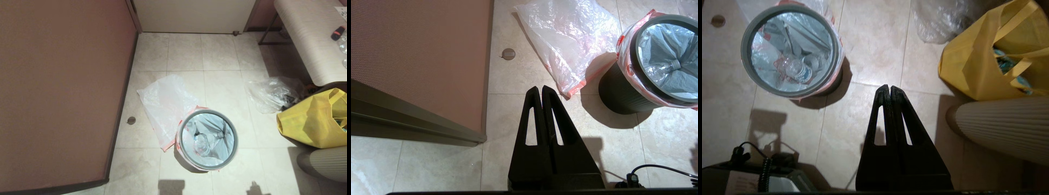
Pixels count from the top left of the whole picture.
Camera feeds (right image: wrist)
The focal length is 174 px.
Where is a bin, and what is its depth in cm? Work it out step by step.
Pixel: (744, 61)
Edge pixels: (746, 28), (837, 74)
Span in pixels = √((837 − 746)² + (74 − 28)²) = 102 px
Physical span ≈ 27.9 cm
Distance from the camera = focal length × physical span ÷ span in pixels = 174 × 27.9 ÷ 102 = 47.6 cm
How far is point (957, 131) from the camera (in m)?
0.70
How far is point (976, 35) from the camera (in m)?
0.55
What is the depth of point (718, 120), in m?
0.73
